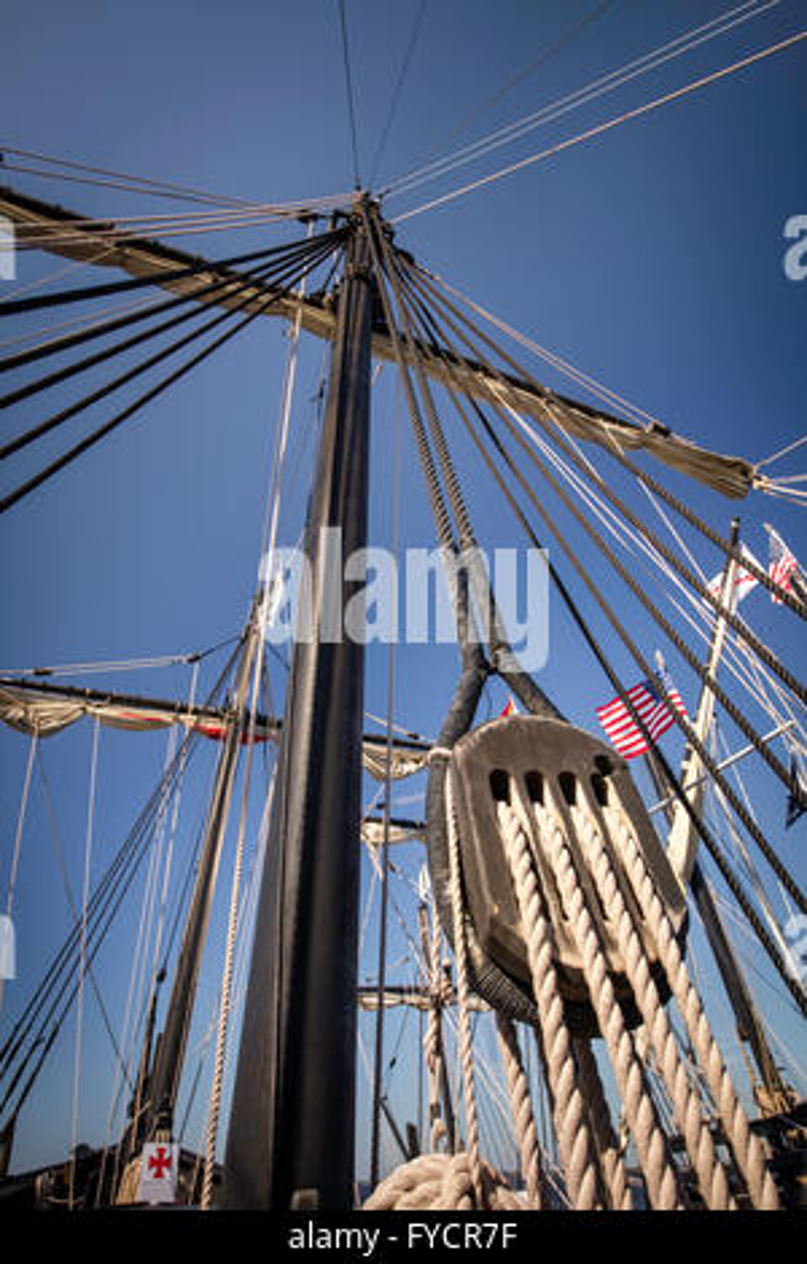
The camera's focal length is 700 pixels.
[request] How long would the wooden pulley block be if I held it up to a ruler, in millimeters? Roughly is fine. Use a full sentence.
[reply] Physically, the wooden pulley block is about 405 mm in length.
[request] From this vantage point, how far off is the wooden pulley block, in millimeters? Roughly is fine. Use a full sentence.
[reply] The distance between the lens and the wooden pulley block is 832 mm.
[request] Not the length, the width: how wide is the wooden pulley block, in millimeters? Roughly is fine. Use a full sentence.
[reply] The wooden pulley block has a width of 237 mm.
